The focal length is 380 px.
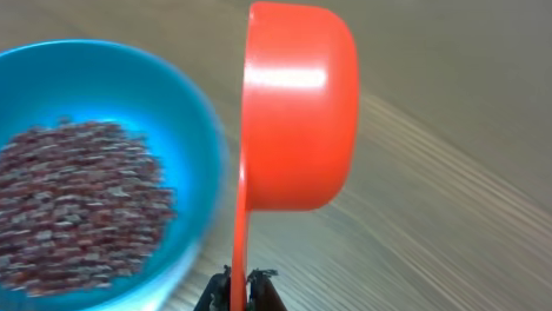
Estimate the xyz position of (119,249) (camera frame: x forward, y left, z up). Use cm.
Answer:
(23.5, 9.9, -5.9)

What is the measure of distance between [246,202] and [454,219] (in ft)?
1.12

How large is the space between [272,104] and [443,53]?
1.056 feet

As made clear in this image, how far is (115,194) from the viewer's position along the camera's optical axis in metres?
0.25

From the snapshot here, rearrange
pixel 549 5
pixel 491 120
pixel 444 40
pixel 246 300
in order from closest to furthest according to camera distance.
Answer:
pixel 246 300 → pixel 549 5 → pixel 444 40 → pixel 491 120

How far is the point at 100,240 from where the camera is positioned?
0.757 ft

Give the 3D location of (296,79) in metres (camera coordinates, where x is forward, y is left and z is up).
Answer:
(0.094, -0.005, 0.018)

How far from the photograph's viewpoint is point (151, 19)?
402 mm

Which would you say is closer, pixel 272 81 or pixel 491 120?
pixel 272 81

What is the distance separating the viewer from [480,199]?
400 millimetres

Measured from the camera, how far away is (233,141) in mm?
355

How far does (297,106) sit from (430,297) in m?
0.30

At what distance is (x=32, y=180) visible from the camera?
0.754 ft

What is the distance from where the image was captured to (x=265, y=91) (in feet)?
0.30

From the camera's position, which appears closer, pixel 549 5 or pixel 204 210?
pixel 204 210

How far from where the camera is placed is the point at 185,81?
0.795 feet

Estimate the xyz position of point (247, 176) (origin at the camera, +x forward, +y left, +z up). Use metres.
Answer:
(0.095, 0.007, -0.005)

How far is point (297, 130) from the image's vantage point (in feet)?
0.31

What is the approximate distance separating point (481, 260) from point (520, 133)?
0.409 ft

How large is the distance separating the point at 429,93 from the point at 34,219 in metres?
0.36

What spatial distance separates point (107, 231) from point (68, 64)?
0.370 ft

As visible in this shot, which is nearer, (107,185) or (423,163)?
(107,185)

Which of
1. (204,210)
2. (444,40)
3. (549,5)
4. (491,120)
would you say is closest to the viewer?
(204,210)
